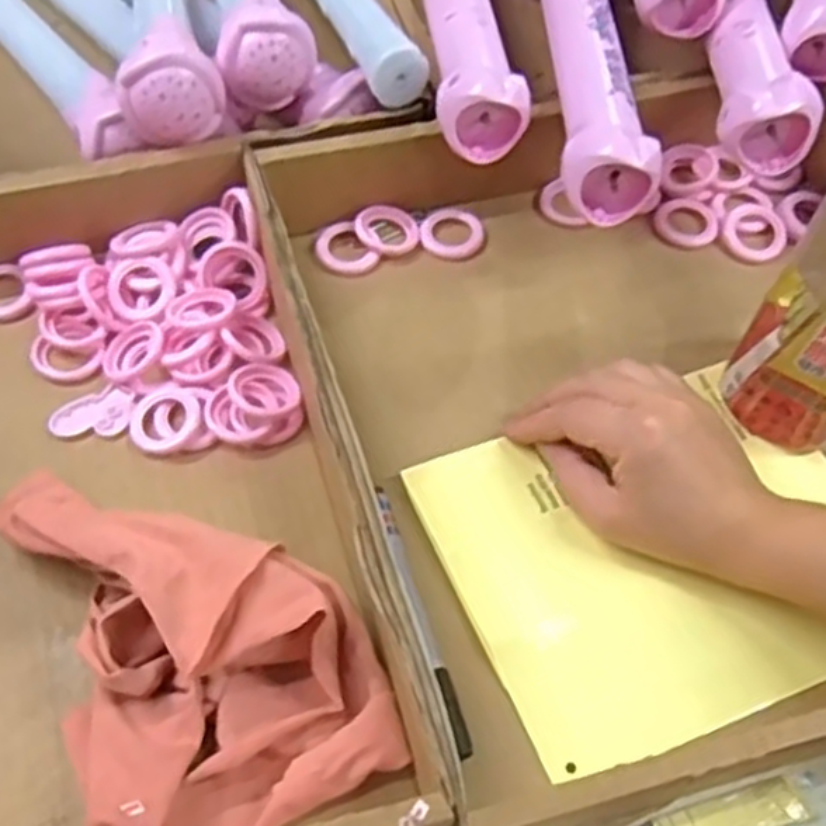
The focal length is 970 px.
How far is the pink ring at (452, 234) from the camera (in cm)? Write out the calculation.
Edges: (419, 234), (486, 234)
True size: about 3.9 cm
Size in pixels = 486 - 419 = 67 px
Depth = focal length * true size / size in pixels = 970 * 3.9 / 67 = 56.5 cm
